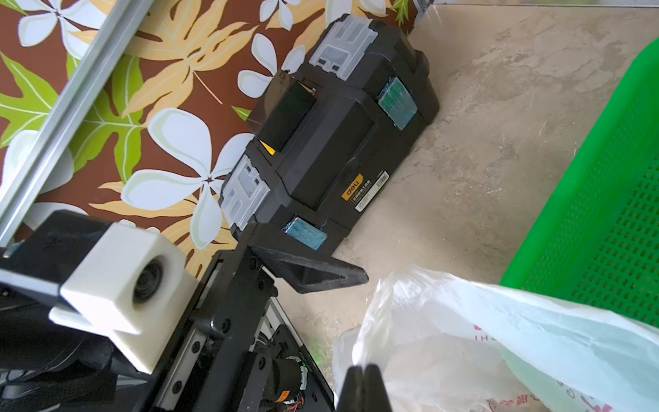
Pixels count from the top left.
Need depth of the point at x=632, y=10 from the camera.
Close to 373 millimeters.

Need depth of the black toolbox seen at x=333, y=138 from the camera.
Close to 441 millimeters.

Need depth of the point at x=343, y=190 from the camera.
Close to 494 millimeters.

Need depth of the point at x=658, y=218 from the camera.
Close to 280 millimeters.

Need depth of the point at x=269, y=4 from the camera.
Close to 543 millimeters.

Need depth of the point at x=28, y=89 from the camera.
Close to 435 millimeters.

